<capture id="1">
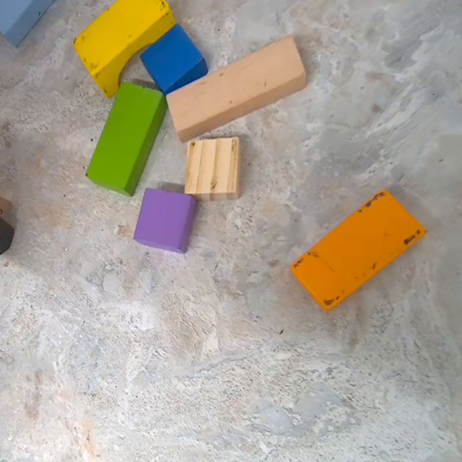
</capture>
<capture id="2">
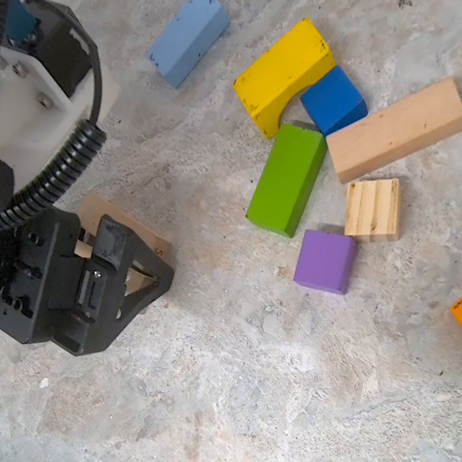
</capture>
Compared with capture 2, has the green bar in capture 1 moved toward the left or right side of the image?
left
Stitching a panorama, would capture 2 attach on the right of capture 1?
no
